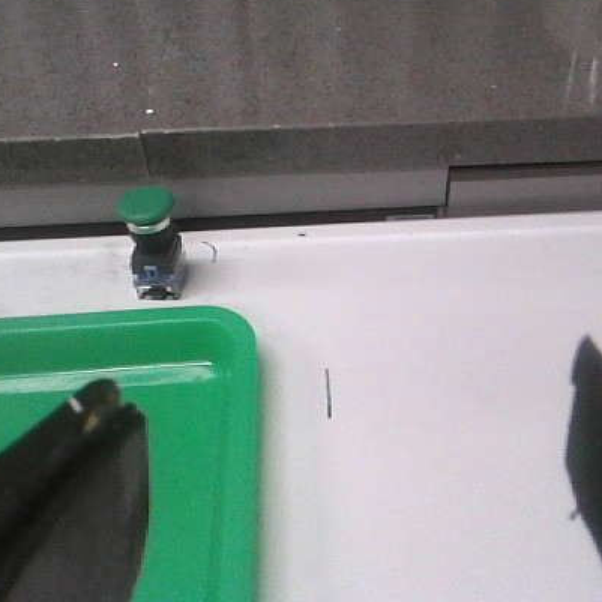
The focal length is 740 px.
> do i go right to grab the green button located at 146,204?
Nope.
> Given the gripper's current pointing direction, how far ahead of the fingertips is the green button located at 146,204, in meters?
0.367 m.
